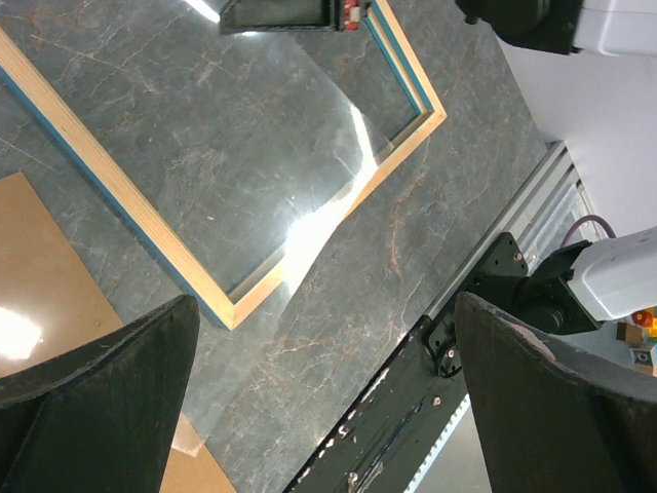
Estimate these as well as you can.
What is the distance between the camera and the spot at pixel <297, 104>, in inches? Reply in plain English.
It's 16.2 inches away.

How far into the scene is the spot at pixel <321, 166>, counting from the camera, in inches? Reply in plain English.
Close to 16.7 inches.

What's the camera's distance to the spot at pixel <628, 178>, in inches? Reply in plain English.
Maybe 25.1 inches.

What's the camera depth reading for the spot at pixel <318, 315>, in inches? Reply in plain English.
I'd say 16.3 inches.

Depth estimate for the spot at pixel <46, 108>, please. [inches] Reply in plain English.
About 11.2 inches from the camera.

